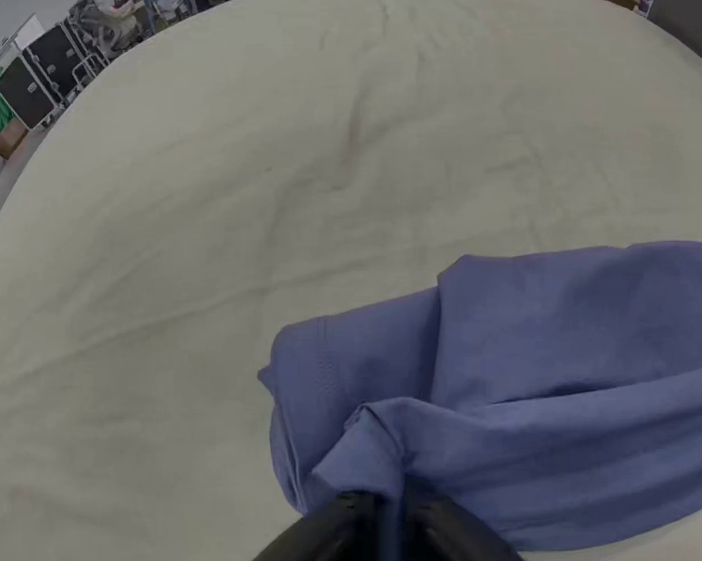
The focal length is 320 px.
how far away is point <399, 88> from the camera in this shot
261 mm
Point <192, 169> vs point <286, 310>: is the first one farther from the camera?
Yes
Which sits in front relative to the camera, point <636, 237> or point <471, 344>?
Point <471, 344>
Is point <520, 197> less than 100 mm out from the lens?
No
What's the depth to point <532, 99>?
238 mm
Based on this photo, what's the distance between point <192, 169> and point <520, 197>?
256 mm
